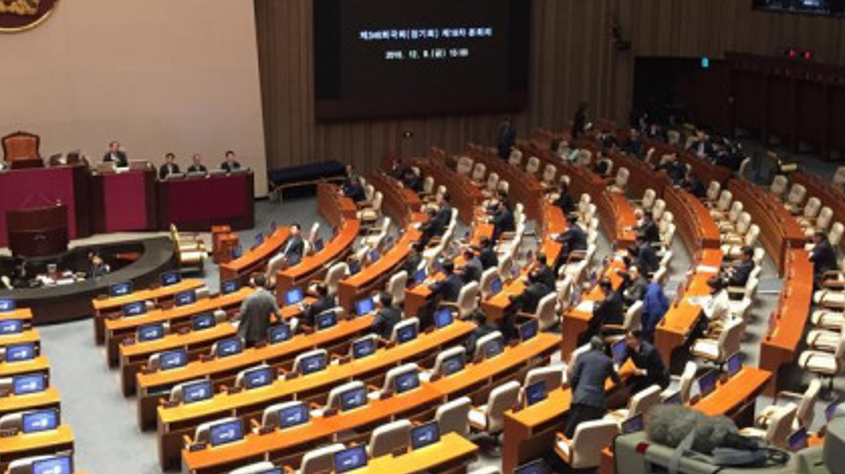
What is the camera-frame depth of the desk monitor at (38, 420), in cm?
828.1
